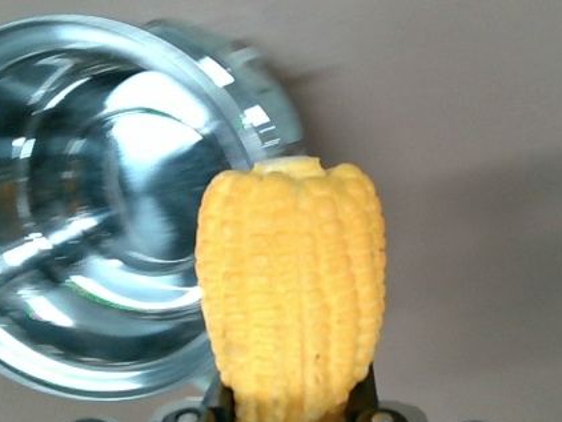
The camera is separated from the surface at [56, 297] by 0.372 m.
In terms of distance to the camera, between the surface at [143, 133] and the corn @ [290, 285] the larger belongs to the surface at [143, 133].
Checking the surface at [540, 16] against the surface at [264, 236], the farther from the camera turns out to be the surface at [540, 16].
